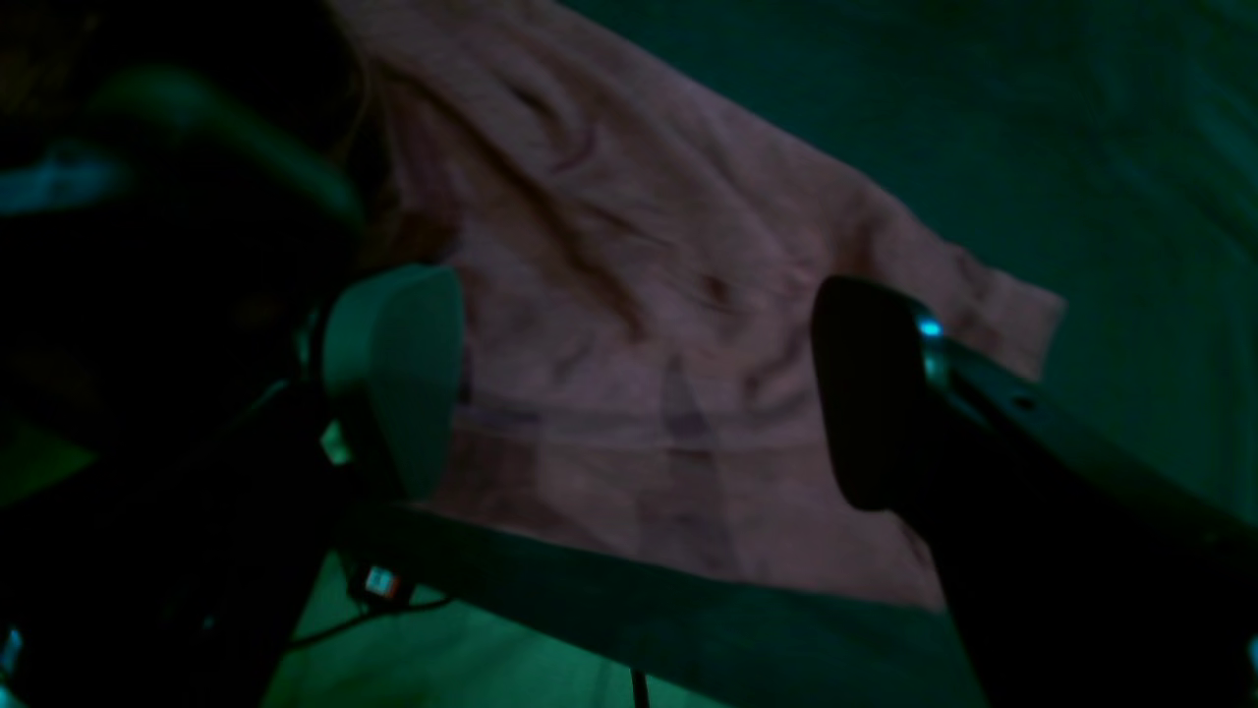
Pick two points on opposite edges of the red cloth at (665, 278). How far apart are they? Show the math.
Real size: about 18.3 cm
Endpoints: (598, 550), (712, 94)
Size in pixels = sqrt((712 - 598)^2 + (550 - 94)^2) = 470 px
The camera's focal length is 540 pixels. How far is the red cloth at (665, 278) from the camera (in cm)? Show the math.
Depth = focal length * real size / size in pixels = 540 * 18.3 / 470 = 21.0 cm
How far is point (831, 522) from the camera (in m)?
0.216
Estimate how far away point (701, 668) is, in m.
0.227
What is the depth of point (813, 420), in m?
0.207
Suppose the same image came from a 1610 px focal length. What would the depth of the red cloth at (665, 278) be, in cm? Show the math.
Depth = focal length * real size / size in pixels = 1610 * 18.3 / 470 = 62.7 cm
